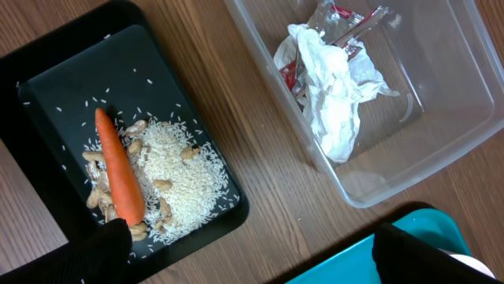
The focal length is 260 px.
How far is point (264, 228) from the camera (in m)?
0.323
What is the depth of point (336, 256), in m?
0.325
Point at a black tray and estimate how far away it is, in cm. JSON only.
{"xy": [64, 87], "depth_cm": 29.2}
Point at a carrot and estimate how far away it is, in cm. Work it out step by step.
Location: (118, 170)
Edges: (97, 108), (136, 224)
Apparent size = √((136 - 97)² + (224 - 108)²) = 122 px
Real size ≈ 13.7 cm
Depth = focal length × real size / apparent size = 260 × 13.7 / 122 = 29.2 cm
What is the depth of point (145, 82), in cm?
29.9
